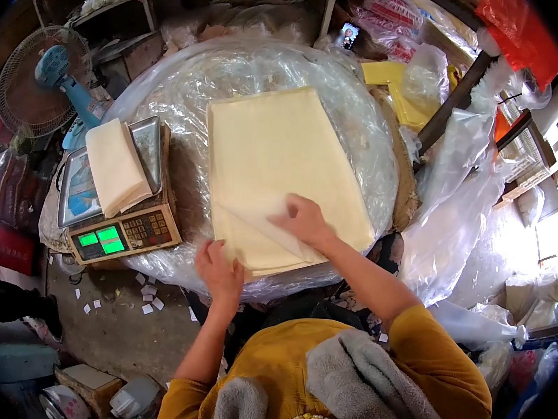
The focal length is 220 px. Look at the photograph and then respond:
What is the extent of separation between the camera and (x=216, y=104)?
54.8 centimetres

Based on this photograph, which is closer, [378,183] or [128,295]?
[378,183]

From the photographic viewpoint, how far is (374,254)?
54.2 centimetres

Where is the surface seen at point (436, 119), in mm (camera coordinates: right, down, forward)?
(399, -221, 397)

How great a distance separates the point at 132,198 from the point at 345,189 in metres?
0.452

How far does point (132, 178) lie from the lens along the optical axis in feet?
1.084

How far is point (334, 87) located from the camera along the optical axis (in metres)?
0.632

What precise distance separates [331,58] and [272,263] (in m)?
0.716

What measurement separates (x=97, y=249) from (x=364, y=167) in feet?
2.403

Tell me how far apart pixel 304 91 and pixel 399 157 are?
13.41 inches

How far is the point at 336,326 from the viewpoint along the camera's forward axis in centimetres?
36.6

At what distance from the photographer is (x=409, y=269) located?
0.641 meters

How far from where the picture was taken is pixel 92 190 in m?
0.362

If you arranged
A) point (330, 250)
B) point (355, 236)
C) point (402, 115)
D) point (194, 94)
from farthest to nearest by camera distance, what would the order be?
point (194, 94), point (402, 115), point (355, 236), point (330, 250)

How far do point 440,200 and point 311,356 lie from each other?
424 mm

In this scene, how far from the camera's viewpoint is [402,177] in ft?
1.580

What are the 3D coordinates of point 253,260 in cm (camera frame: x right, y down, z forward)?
(-5.3, 10.8, 44.6)

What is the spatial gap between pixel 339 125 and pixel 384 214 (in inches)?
11.50

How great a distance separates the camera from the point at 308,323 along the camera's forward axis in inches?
15.46

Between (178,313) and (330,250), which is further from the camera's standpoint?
(178,313)

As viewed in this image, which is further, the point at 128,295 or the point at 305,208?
the point at 128,295

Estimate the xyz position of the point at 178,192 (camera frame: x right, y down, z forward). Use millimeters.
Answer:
(-253, -42, 500)

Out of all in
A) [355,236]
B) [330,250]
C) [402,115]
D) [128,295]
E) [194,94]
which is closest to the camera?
[330,250]
